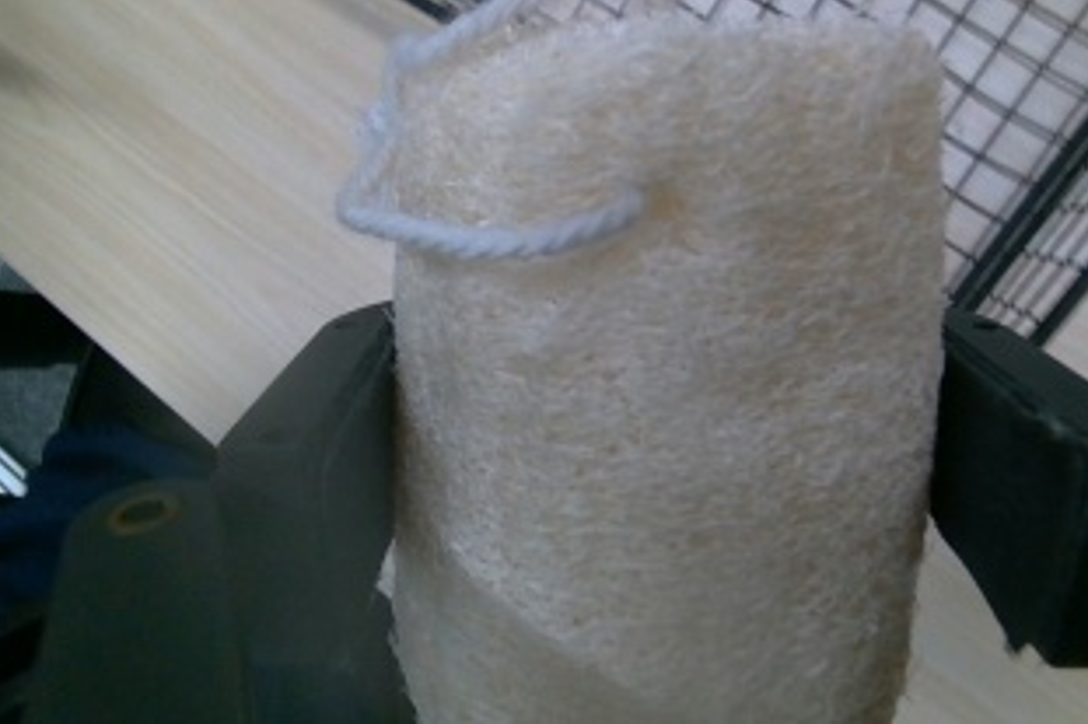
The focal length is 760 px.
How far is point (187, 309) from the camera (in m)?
0.32
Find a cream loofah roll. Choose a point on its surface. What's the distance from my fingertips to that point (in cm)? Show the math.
Where the fingertips would meet: at (646, 348), depth ≈ 11.2 cm
Cream loofah roll: at (673, 379), depth ≈ 6.8 cm
Forward = object depth - fingertip depth = 6.8 - 11.2 = -4.4 cm
Right of the fingertips ≈ -0.1 cm
Down from the fingertips ≈ 0.0 cm
Total distance = sqrt(forward^2 + right^2 + down^2) = sqrt((-4.4)^2 + (-0.1)^2 + 0.0^2) = 4.4 cm
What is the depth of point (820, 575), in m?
0.07
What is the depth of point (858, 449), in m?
0.07
